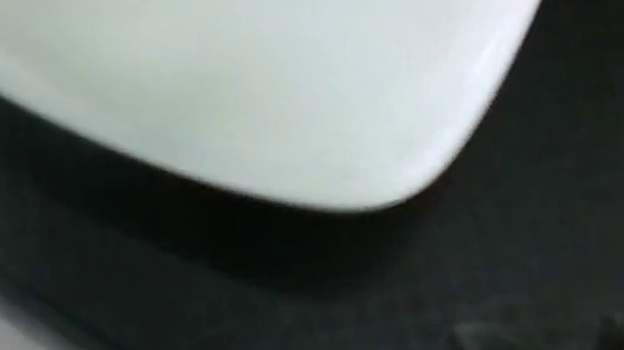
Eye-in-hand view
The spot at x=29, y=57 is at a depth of 44.6 centimetres.
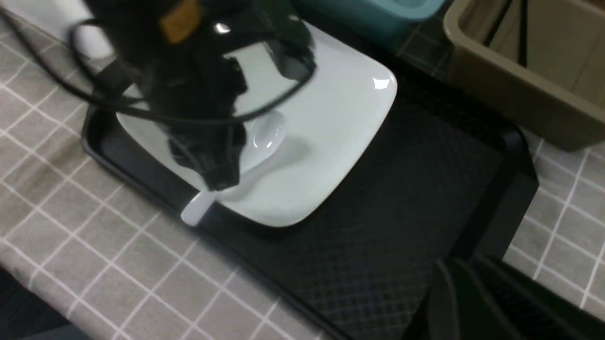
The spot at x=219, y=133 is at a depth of 30.6 centimetres.
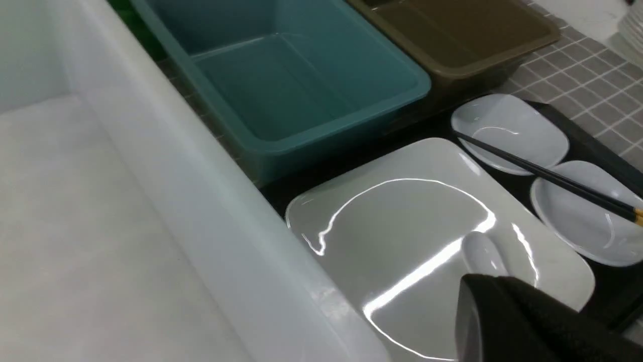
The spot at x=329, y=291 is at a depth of 25.6 centimetres.
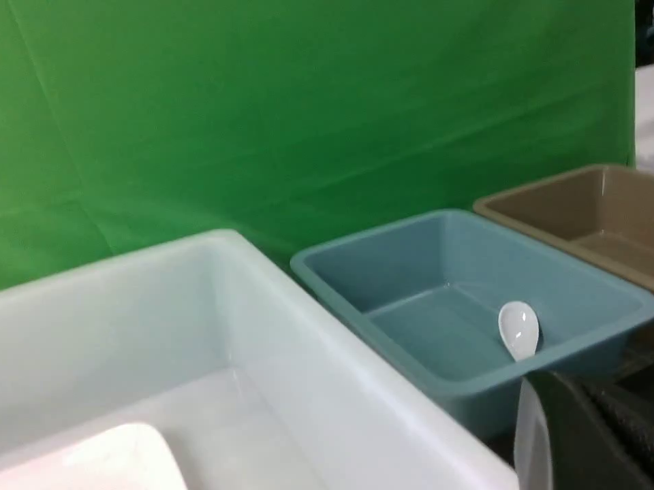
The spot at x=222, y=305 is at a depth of 61.7 centimetres.
